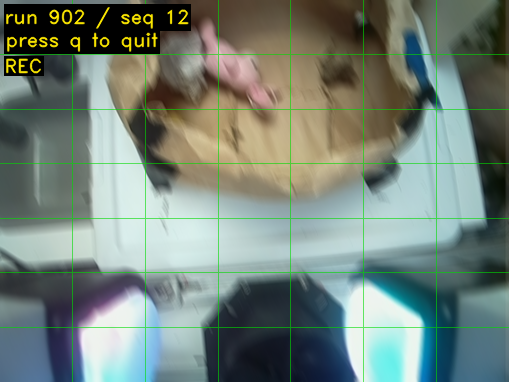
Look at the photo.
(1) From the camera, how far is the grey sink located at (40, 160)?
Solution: About 37.2 cm.
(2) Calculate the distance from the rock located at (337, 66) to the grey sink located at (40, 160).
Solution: About 42.1 cm.
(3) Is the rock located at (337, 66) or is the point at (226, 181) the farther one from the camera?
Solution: The rock located at (337, 66).
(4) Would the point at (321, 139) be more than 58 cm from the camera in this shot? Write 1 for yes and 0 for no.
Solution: 0
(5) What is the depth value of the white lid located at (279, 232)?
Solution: About 27.7 cm.
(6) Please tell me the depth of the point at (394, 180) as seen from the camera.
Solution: About 28.0 cm.
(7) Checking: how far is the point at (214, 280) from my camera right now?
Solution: About 27.4 cm.
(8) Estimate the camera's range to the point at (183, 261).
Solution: About 27.7 cm.
